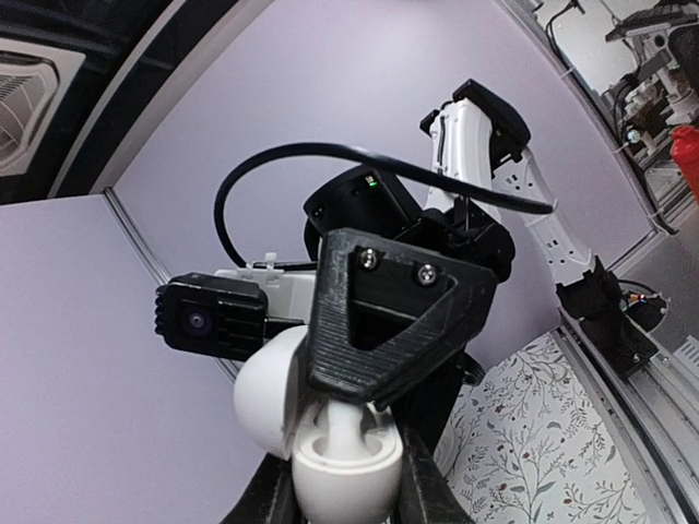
1. Please determine whether pixel 133,406 is closer to the camera than pixel 233,213.
Yes.
2. Can you tell if pixel 596,405 is closer to the camera than pixel 52,329?
Yes.
3. Who's closer to the camera, pixel 625,54 or pixel 556,212?
Pixel 556,212.
4. So how far away from us is pixel 635,258 in this picture?
23.4 inches.
